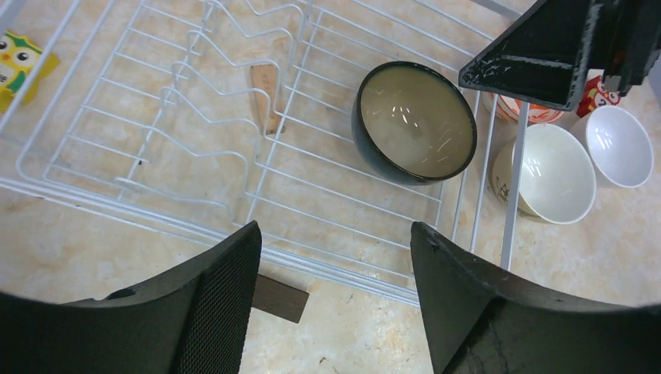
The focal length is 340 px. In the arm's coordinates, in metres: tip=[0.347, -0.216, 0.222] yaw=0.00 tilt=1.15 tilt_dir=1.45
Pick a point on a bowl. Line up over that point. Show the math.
Bowl: at (415, 124)
Where the gripper would land: (283, 258)
Gap right in the picture ≈ 0.119 m
Gap up in the picture ≈ 0.131 m
Picture right, in the arm's axes = (cos(yaw), sin(yaw)) = (cos(0.00), sin(0.00)) = (1.000, 0.000)
Picture up, in the arm's axes = (-sin(yaw), cos(yaw)) = (0.000, 1.000)
Move = gap right · picture right + gap up · picture up = 0.119 · (1.000, 0.000) + 0.131 · (0.000, 1.000) = (0.119, 0.131) m
New position = tip + move = (0.347, -0.216) + (0.119, 0.131) = (0.466, -0.085) m
Distance to move = √(0.119² + 0.131²) = 0.177 m
Lined up before the move (within 0.02 m)? 0.177 ≥ 0.02, so no
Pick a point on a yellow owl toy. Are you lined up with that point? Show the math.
Yellow owl toy: at (19, 58)
Where the gripper would land: (283, 258)
Gap right in the picture ≈ -0.248 m
Gap up in the picture ≈ 0.169 m
Picture right, in the arm's axes = (cos(yaw), sin(yaw)) = (cos(0.00), sin(0.00)) = (1.000, 0.000)
Picture up, in the arm's axes = (-sin(yaw), cos(yaw)) = (0.000, 1.000)
Move = gap right · picture right + gap up · picture up = -0.248 · (1.000, 0.000) + 0.169 · (0.000, 1.000) = (-0.248, 0.169) m
New position = tip + move = (0.347, -0.216) + (-0.248, 0.169) = (0.099, -0.047) m
Distance to move = √((-0.248)² + 0.169²) = 0.300 m
Lined up (within 0.02 m)? 0.300 ≥ 0.02, so no
